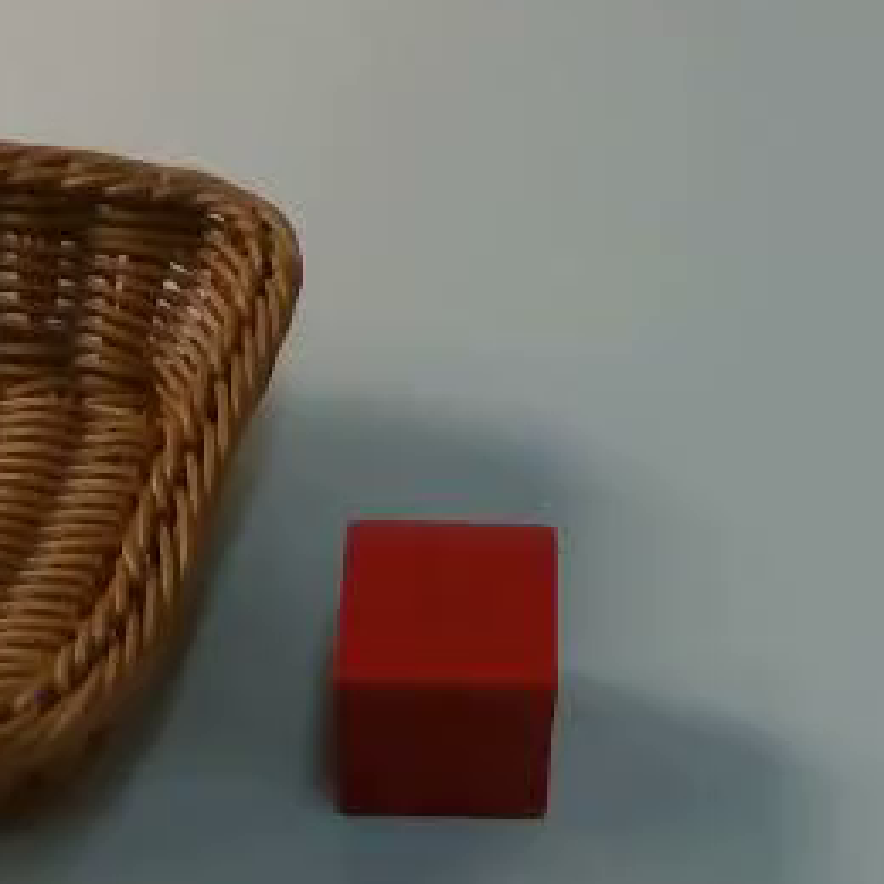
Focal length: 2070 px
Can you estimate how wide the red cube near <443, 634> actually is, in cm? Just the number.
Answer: 4.8
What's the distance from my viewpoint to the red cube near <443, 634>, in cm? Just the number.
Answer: 45.1
